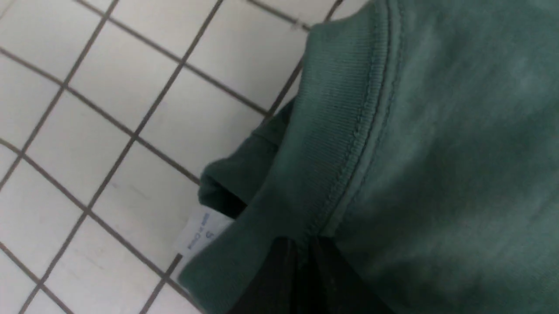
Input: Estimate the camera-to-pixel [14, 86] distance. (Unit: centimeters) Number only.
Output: 18.1
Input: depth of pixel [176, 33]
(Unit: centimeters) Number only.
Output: 17.3
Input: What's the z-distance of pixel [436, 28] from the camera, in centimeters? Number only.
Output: 11.7
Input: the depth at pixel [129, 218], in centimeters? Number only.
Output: 16.6
